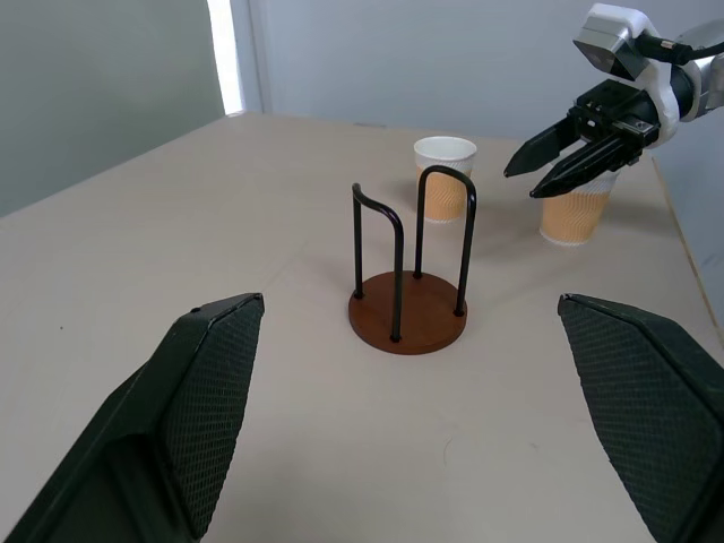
- What's the z-distance of pixel (x=687, y=413) from the camera? Give it in millimetres.
= 65
- Is pixel (x=663, y=412) less than 100 mm from the camera? Write 1 for yes and 0 for no.
= 1
- Next, the distance between pixel (x=687, y=413) and pixel (x=576, y=347). Give it in millimetres.
= 33
- Please compare pixel (x=173, y=346) and pixel (x=424, y=450) and say which is nearer to the camera.
= pixel (x=173, y=346)
